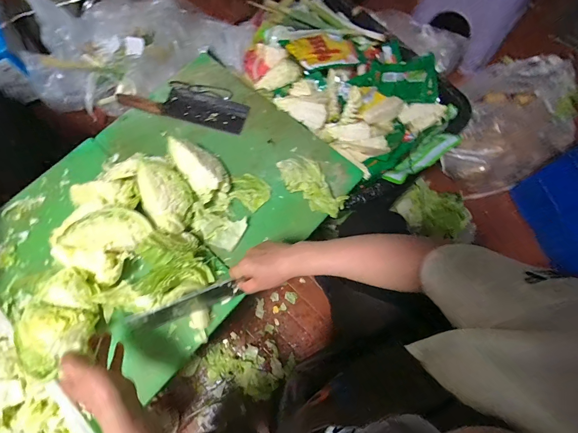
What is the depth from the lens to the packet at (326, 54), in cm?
79.9
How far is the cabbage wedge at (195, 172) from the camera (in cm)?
67.0
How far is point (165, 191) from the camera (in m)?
0.587
